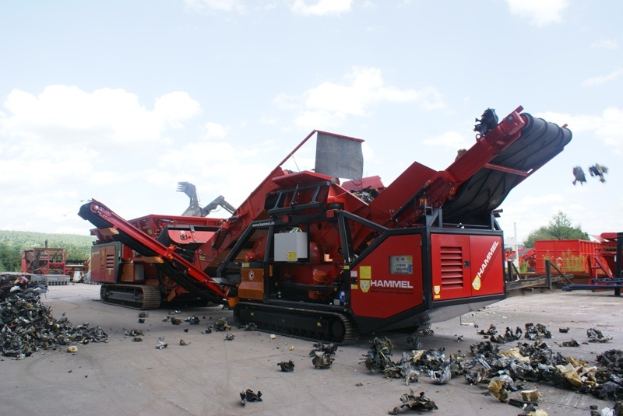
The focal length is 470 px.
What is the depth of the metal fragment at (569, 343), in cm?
903.2
